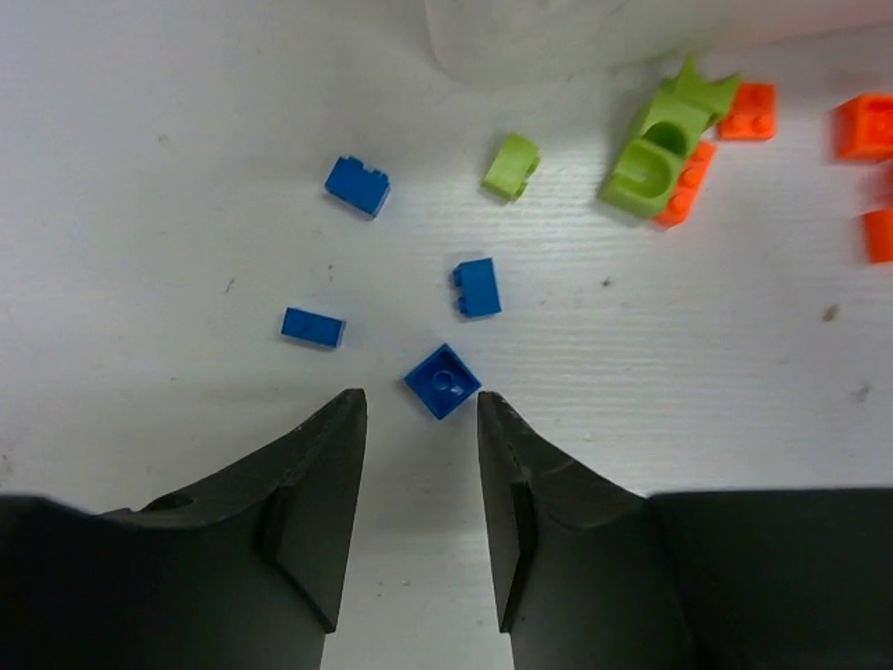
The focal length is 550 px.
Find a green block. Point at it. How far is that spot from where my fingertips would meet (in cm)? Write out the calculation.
Where the fingertips would meet: pixel (428, 402), depth: about 14.9 cm
Green block: pixel (639, 184), depth: about 15.2 cm
Forward = object depth - fingertip depth = 15.2 - 14.9 = 0.3 cm
Right of the fingertips: about 5.9 cm
Down from the fingertips: about -6.0 cm
Total distance = sqrt(forward^2 + right^2 + down^2) = sqrt(0.3^2 + 5.9^2 + (-6.0)^2) = 8.4 cm
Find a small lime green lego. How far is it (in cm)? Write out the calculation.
Pixel: (516, 161)
Edges: (498, 194), (528, 139)
Size in pixels = sqrt((528 - 498)^2 + (194 - 139)^2) = 63 px
Actual size: about 1.7 cm
Distance = focal length * actual size / size in pixels = 550 * 1.7 / 63 = 14.8 cm
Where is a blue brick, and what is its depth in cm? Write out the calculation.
Pixel: (309, 327)
Edges: (283, 320), (341, 335)
Size in pixels = sqrt((341 - 283)^2 + (335 - 320)^2) = 60 px
Actual size: about 1.6 cm
Distance = focal length * actual size / size in pixels = 550 * 1.6 / 60 = 14.7 cm
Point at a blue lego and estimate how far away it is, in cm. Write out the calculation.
Pixel: (441, 380)
Edges: (424, 360), (460, 404)
Size in pixels = sqrt((460 - 424)^2 + (404 - 360)^2) = 57 px
Actual size: about 1.7 cm
Distance = focal length * actual size / size in pixels = 550 * 1.7 / 57 = 16.4 cm
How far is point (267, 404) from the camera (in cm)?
15.9
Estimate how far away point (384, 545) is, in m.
0.162
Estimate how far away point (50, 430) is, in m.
0.156
